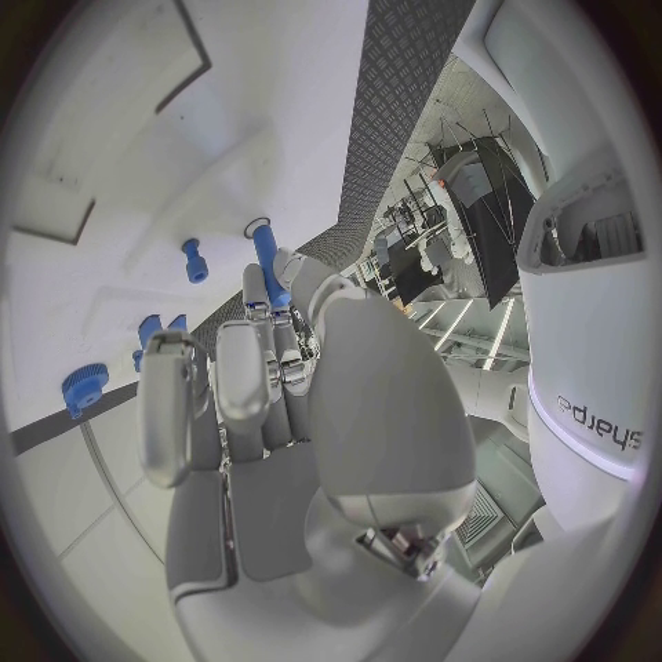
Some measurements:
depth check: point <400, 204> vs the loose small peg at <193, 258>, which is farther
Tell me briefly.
Point <400, 204> lies farther out.

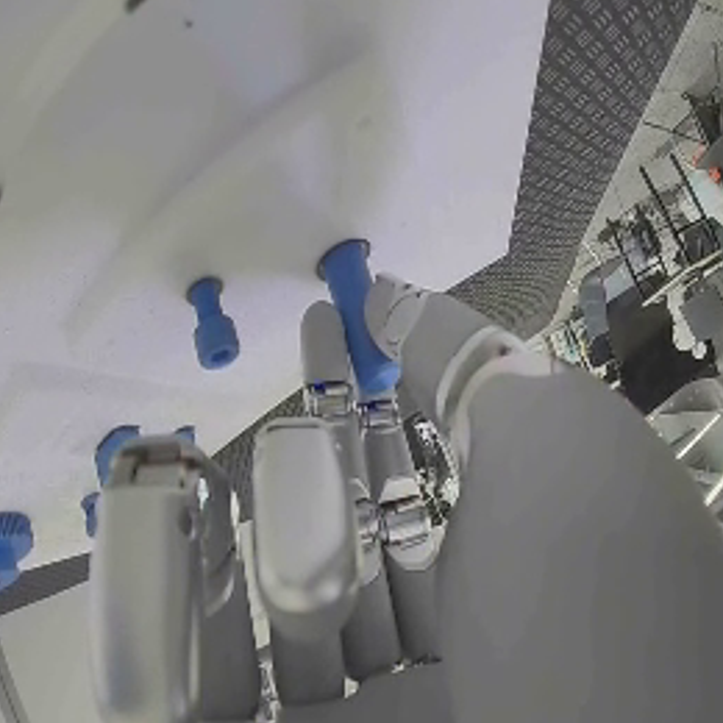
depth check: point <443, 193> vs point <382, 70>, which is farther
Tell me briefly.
Point <443, 193> lies farther out.

